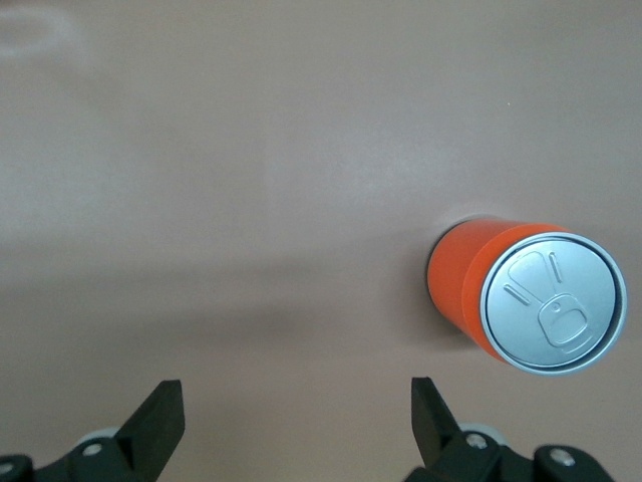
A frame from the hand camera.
Query: What distance separates point column 452, row 453 from the camera (cm)? No need to be exact.
Result: about 10 centimeters
Query: What distance separates point column 271, row 204 from the camera (cm)? No need to be exact.
Result: about 63 centimeters
Query: What distance separates point column 204, row 267 from the camera (cm)? No need to be exact.
Result: about 64 centimeters
Query: What distance separates point column 147, row 146 from the camera (cm)? No need to be exact.
Result: about 62 centimeters
Query: What distance separates point column 179, row 281 from the camera (cm)? No need to be exact.
Result: about 64 centimeters
Query: What distance separates point column 233, row 289 from the camera (cm)? No need to be exact.
Result: about 64 centimeters
